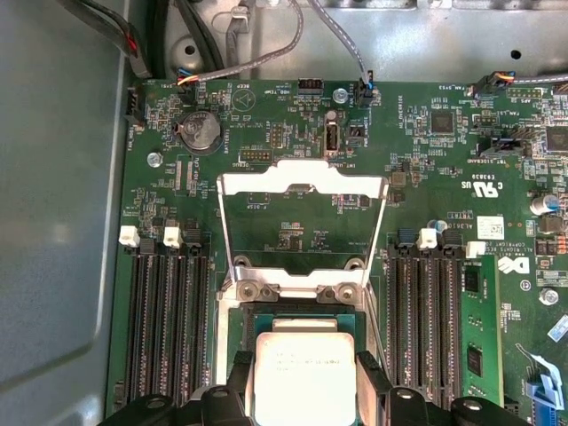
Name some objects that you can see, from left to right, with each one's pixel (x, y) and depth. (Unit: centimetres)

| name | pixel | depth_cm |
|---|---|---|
| black RAM slot | [130, 384] | 16.6 |
| silver screw | [154, 159] | 17.9 |
| black cable | [156, 66] | 19.7 |
| black RAM slot | [180, 393] | 16.4 |
| black RAM slot | [199, 262] | 17.1 |
| black cable | [210, 55] | 19.7 |
| metal CPU socket bracket | [244, 282] | 16.4 |
| grey braided cable | [278, 53] | 16.4 |
| silver screw | [340, 96] | 18.0 |
| black RAM slot | [393, 314] | 16.5 |
| silver screw | [403, 393] | 10.1 |
| black RAM slot | [414, 360] | 16.2 |
| black RAM slot | [434, 264] | 16.5 |
| black RAM slot | [443, 294] | 16.4 |
| black RAM slot | [455, 267] | 16.3 |
| green motherboard | [469, 278] | 15.5 |
| silver screw | [472, 405] | 9.6 |
| silver capacitor | [548, 203] | 16.4 |
| silver screw | [549, 296] | 16.5 |

